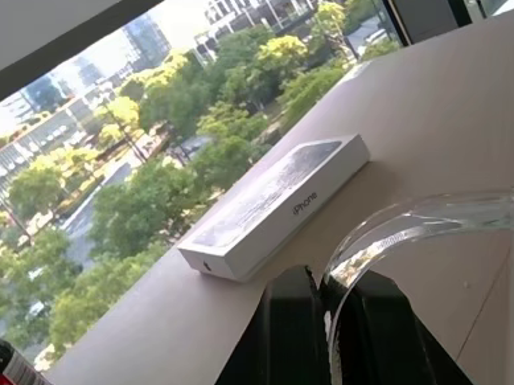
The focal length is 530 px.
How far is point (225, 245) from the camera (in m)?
0.437
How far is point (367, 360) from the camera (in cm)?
6.9
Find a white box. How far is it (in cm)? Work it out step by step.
Location: (235, 241)
Edges: (200, 271), (358, 136)
Size in the image = √((358 - 200)² + (271 - 136)²) = 208 px
Physical size ≈ 18.6 cm
Depth = focal length · physical size / size in the image = 530 · 18.6 / 208 = 47.4 cm
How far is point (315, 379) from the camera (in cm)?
6.5
